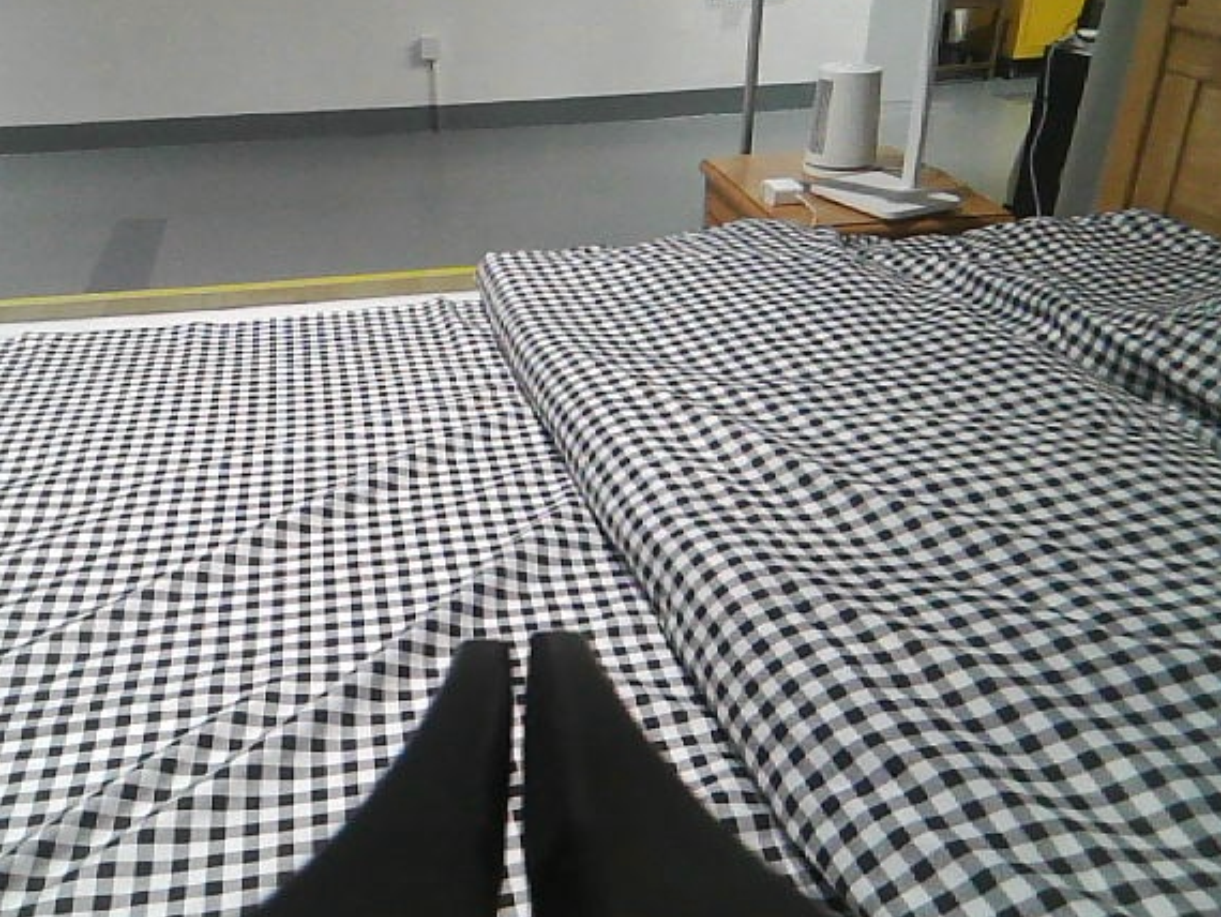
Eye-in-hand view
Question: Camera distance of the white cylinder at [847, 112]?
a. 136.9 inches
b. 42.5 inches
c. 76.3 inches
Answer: c.

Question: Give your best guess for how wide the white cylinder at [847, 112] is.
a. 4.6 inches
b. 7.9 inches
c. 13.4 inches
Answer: a.

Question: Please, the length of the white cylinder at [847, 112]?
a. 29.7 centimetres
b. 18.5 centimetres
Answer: b.

